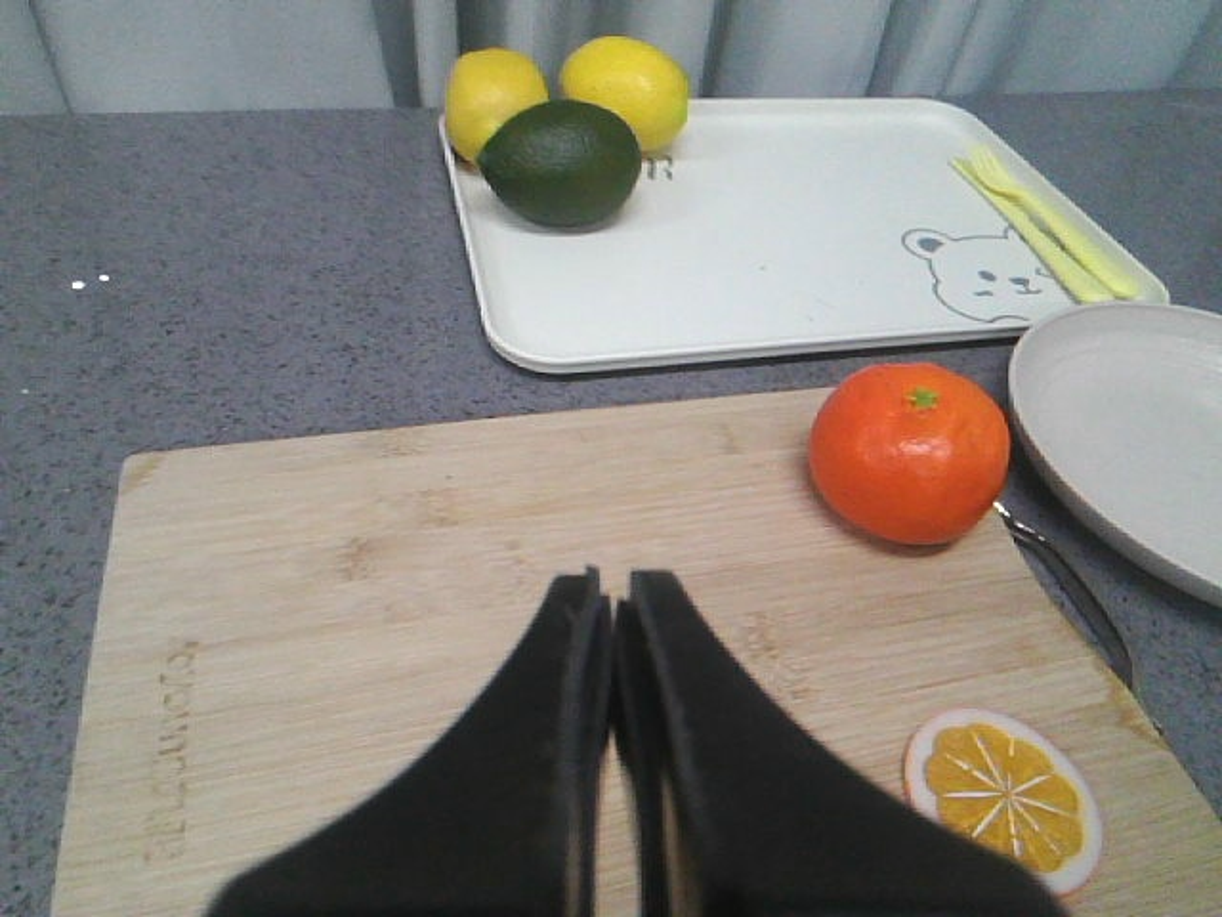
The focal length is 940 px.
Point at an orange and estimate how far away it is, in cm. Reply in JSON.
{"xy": [909, 440], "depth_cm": 33.2}
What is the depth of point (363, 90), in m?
0.594
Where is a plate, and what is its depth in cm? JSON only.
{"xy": [1117, 381], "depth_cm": 47.1}
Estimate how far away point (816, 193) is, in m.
0.577
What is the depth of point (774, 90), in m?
0.680
